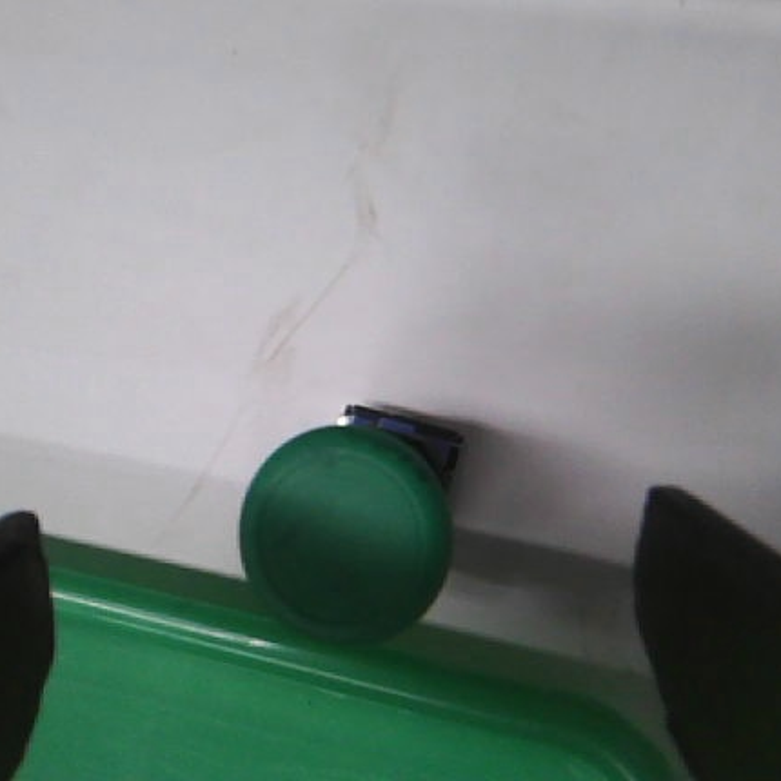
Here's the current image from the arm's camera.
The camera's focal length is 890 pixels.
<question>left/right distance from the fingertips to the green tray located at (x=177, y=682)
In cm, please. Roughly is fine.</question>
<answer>Left 5 centimeters</answer>
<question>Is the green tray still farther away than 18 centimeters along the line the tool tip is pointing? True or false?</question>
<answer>False</answer>
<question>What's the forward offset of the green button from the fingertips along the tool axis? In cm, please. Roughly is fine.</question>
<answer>4 centimeters</answer>
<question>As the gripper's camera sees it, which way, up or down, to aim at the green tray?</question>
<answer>Down</answer>
